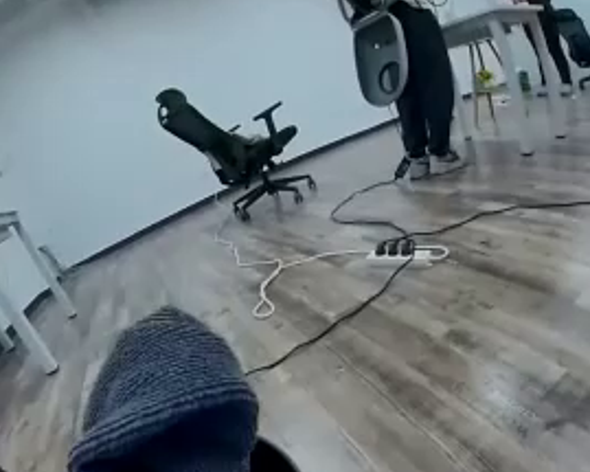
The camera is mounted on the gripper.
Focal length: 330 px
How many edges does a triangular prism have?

Nine edges

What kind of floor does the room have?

Grey-brown wood-look planks

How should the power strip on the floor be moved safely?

Unplug it first, lift its body, don't pull the cords

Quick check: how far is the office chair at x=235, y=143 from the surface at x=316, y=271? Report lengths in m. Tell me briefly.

Roughly 1.40 m.

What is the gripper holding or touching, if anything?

A blue-grey knitted item is right in front of the camera, but the jaws aren't clearly visible, so it's hard to tell if it is being held.

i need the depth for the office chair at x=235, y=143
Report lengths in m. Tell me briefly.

About 2.33 m.

